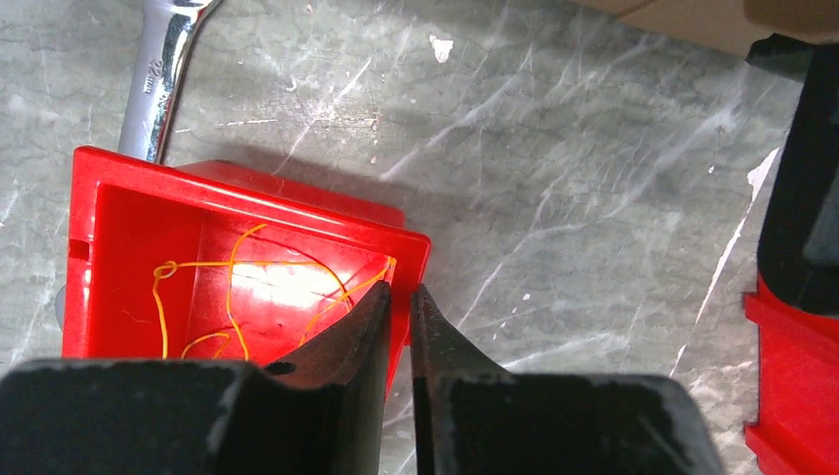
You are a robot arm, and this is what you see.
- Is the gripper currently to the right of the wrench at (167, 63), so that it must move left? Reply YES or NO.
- YES
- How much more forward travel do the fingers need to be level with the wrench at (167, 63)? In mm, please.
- Looks like 105 mm.
